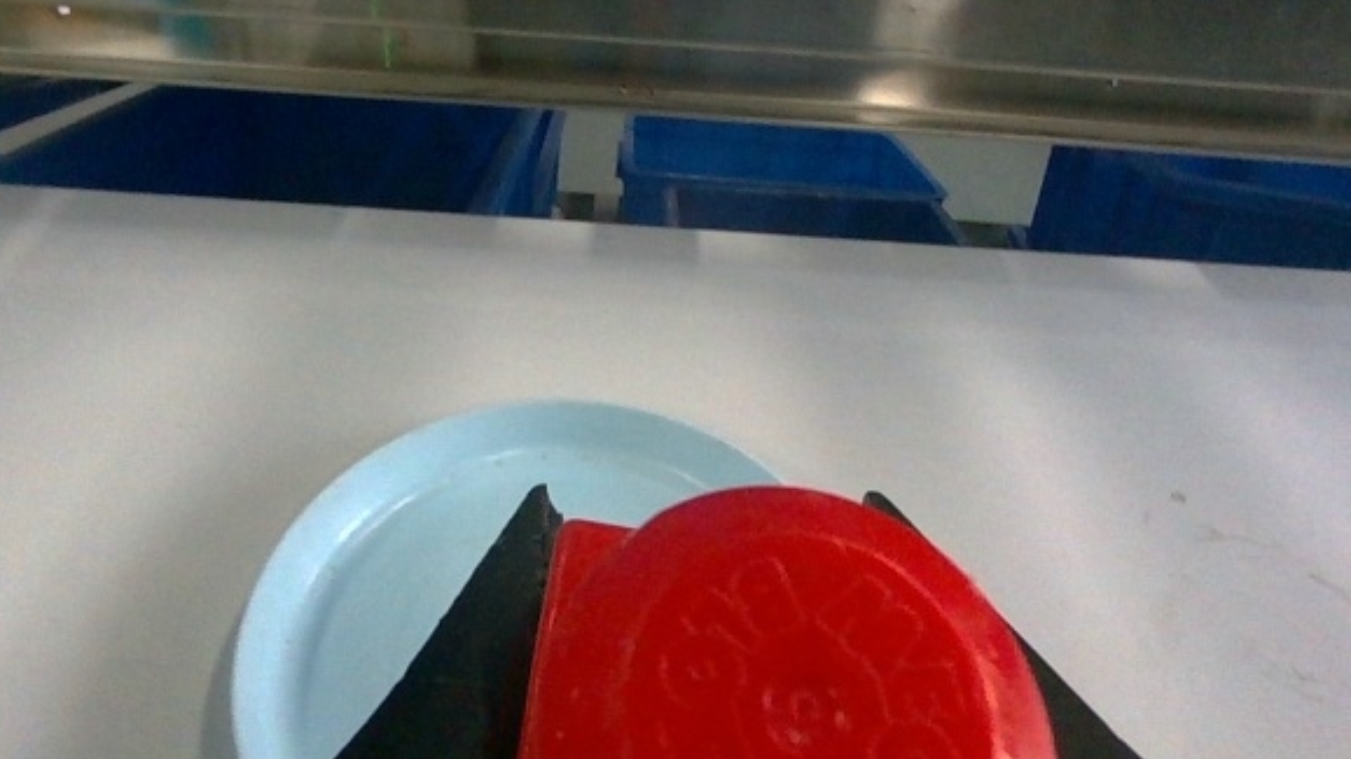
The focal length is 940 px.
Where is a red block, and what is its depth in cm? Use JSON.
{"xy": [779, 683], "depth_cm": 6.3}
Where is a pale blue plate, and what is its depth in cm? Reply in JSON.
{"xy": [396, 568], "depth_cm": 30.3}
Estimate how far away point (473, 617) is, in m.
0.072
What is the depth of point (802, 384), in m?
0.405
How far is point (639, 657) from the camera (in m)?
0.065
